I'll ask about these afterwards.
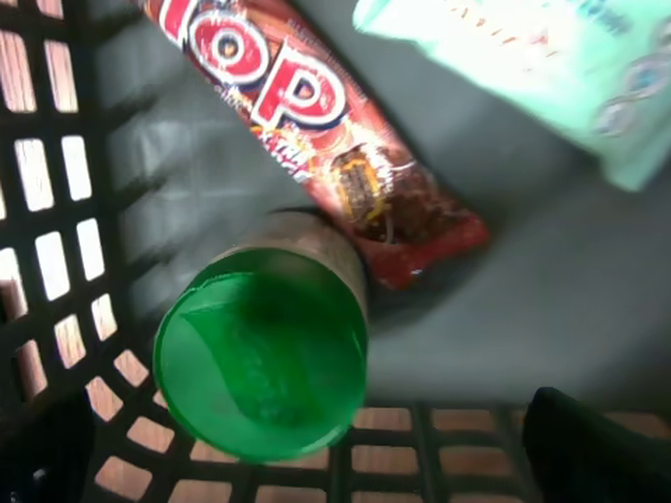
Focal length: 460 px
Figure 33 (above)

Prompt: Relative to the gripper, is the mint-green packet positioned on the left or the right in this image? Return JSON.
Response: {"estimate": "right"}

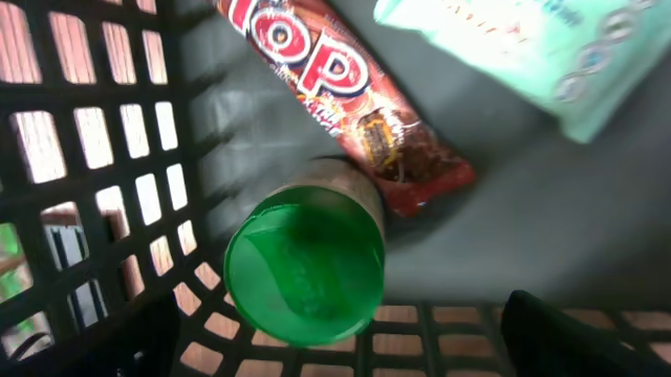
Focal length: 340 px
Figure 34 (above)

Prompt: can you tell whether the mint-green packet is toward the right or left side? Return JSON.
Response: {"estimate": "right"}

